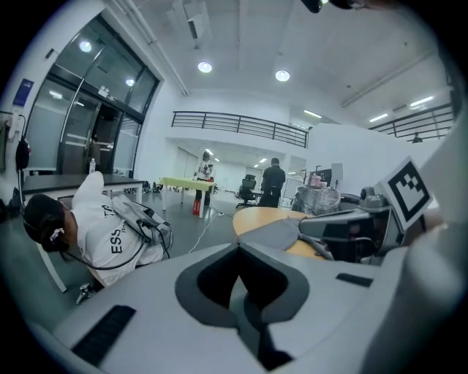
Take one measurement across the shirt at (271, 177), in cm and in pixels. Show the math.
Real size ≈ 40.6 cm
Edge pixels: (263, 177), (284, 177)
Apparent size = 284 − 263 = 21 px
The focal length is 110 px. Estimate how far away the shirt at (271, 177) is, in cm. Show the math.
Distance = focal length × real size / apparent size = 110 × 40.6 / 21 = 212.7 cm
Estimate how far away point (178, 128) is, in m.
4.211
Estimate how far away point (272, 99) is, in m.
4.093
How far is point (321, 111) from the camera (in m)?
3.995
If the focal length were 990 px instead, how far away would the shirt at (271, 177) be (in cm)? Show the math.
Distance = focal length × real size / apparent size = 990 × 40.6 / 21 = 1914.0 cm
